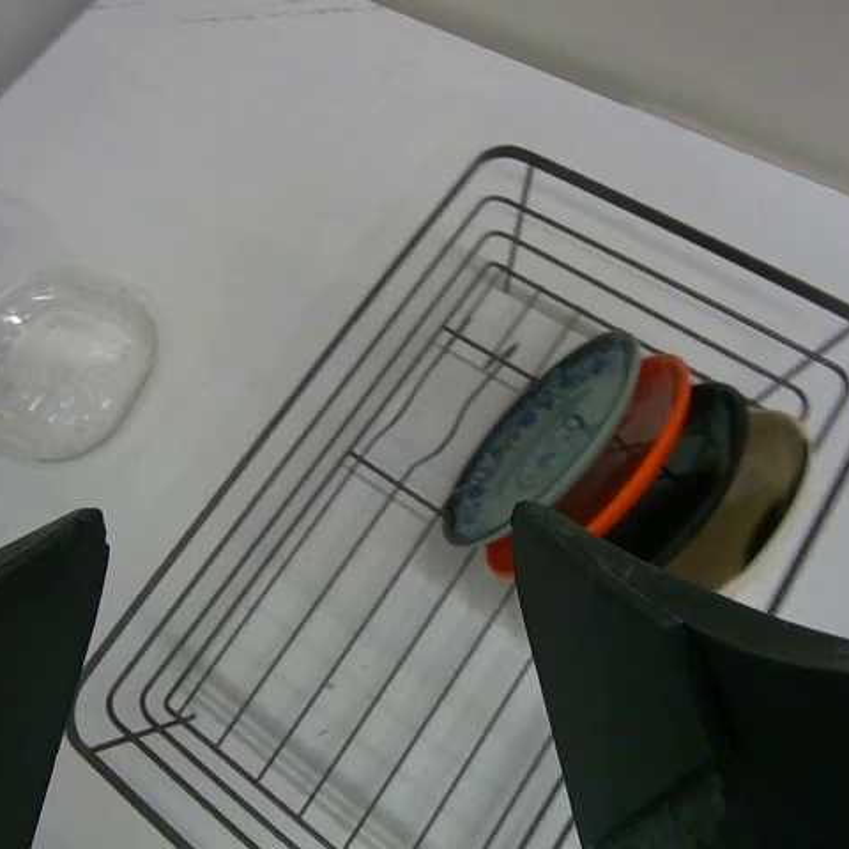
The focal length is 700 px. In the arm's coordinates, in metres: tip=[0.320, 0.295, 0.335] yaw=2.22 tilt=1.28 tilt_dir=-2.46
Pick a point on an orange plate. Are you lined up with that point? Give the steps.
Orange plate: at (618, 478)
Spot straight below the gripper: (380, 657)
Gap right in the picture ≈ 0.120 m
Gap up in the picture ≈ 0.065 m
Picture right, in the arm's axes = (cos(yaw), sin(yaw)) = (cos(2.22), sin(2.22)) = (-0.605, 0.797)
Picture up, in the arm's axes = (-sin(yaw), cos(yaw)) = (-0.797, -0.605)
Move = gap right * picture right + gap up * picture up = 0.120 * (-0.605, 0.797) + 0.065 * (-0.797, -0.605) = (-0.124, 0.056) m
Target = tip + move = (0.320, 0.295) + (-0.124, 0.056) = (0.196, 0.351) m
Distance to move = sqrt((-0.124)^2 + 0.056^2) = 0.136 m
Lined up (within 0.02 m)? 0.136 >= 0.02, so no
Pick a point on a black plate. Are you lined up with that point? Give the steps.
Black plate: at (676, 504)
Spot straight below the gripper: (380, 657)
Gap right in the picture ≈ 0.142 m
Gap up in the picture ≈ 0.050 m
Picture right, in the arm's axes = (cos(yaw), sin(yaw)) = (cos(2.22), sin(2.22)) = (-0.605, 0.797)
Picture up, in the arm's axes = (-sin(yaw), cos(yaw)) = (-0.797, -0.605)
Move = gap right * picture right + gap up * picture up = 0.142 * (-0.605, 0.797) + 0.050 * (-0.797, -0.605) = (-0.126, 0.083) m
Target = tip + move = (0.320, 0.295) + (-0.126, 0.083) = (0.194, 0.378) m
Distance to move = sqrt((-0.126)^2 + 0.083^2) = 0.151 m
Lined up (within 0.02 m)? 0.151 >= 0.02, so no
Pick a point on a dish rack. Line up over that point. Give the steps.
Dish rack: at (319, 680)
Spot straight below the gripper: (380, 657)
Gap right in the picture ≈ -0.037 m
Gap up in the picture ≈ -0.012 m
Picture right, in the arm's axes = (cos(yaw), sin(yaw)) = (cos(2.22), sin(2.22)) = (-0.605, 0.797)
Picture up, in the arm's axes = (-sin(yaw), cos(yaw)) = (-0.797, -0.605)
Move = gap right * picture right + gap up * picture up = -0.037 * (-0.605, 0.797) + (-0.012) * (-0.797, -0.605) = (0.032, -0.022) m
Target = tip + move = (0.320, 0.295) + (0.032, -0.022) = (0.352, 0.273) m
Distance to move = sqrt(0.032^2 + (-0.022)^2) = 0.039 m
Lined up before moving (within 0.02 m)? 0.039 >= 0.02, so no
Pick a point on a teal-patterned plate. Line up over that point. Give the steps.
Teal-patterned plate: at (559, 425)
Spot straight below the gripper: (380, 657)
Gap right in the picture ≈ 0.110 m
Gap up in the picture ≈ 0.115 m
Picture right, in the arm's axes = (cos(yaw), sin(yaw)) = (cos(2.22), sin(2.22)) = (-0.605, 0.797)
Picture up, in the arm's axes = (-sin(yaw), cos(yaw)) = (-0.797, -0.605)
Move = gap right * picture right + gap up * picture up = 0.110 * (-0.605, 0.797) + 0.115 * (-0.797, -0.605) = (-0.158, 0.018) m
Target = tip + move = (0.320, 0.295) + (-0.158, 0.018) = (0.162, 0.313) m
Distance to move = sqrt((-0.158)^2 + 0.018^2) = 0.159 m
Lined up before moving (within 0.02 m)? 0.159 >= 0.02, so no
